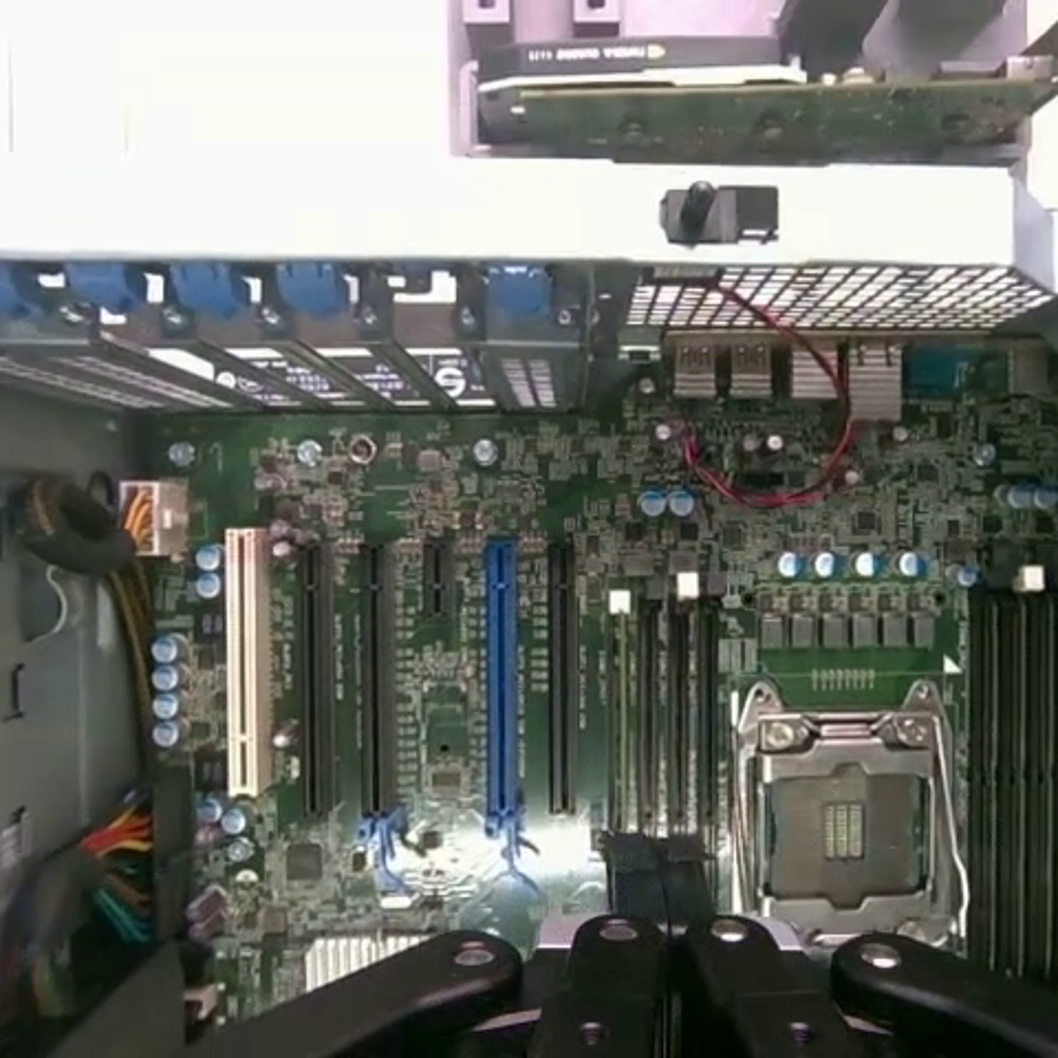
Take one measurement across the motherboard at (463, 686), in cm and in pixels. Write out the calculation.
Real span ≈ 27.4 cm
Endpoints: (159, 719), (970, 632)
Span in the image = √((970 - 159)² + (719 - 632)²) = 816 px
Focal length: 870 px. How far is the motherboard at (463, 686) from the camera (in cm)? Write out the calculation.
Depth = focal length · real span / span in the image = 870 · 27.4 / 816 = 29.2 cm
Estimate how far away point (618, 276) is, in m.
0.204
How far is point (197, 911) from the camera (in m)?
0.279
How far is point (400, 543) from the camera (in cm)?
29.2
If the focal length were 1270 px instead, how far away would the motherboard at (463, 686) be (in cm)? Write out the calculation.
Depth = focal length · real span / span in the image = 1270 · 27.4 / 816 = 42.6 cm
